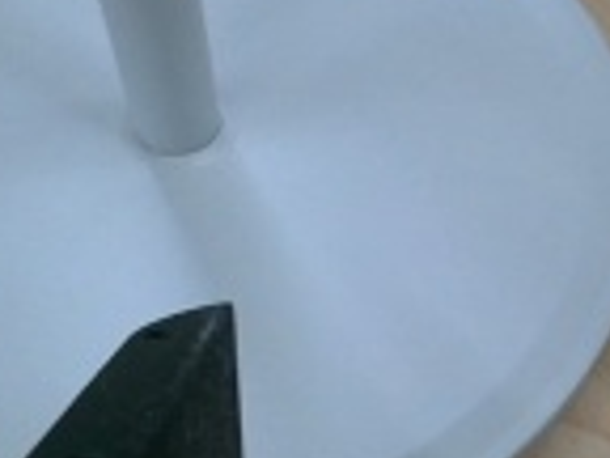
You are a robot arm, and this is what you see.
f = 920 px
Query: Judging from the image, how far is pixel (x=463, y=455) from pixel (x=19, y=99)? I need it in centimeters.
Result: roughly 12.9 centimeters
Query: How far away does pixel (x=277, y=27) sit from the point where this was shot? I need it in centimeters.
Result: Estimated at 23.2 centimeters.
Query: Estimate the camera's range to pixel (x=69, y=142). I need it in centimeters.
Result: Approximately 21.3 centimeters.
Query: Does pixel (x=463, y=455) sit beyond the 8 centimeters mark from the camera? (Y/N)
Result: Y.
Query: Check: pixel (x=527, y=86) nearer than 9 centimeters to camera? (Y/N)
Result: N.
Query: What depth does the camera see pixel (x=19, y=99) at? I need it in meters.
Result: I'd say 0.221 meters.
